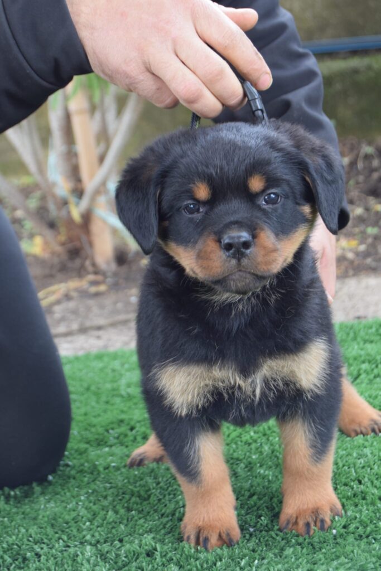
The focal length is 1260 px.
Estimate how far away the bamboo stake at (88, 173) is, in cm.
185.5
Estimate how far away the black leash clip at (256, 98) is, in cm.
93.5
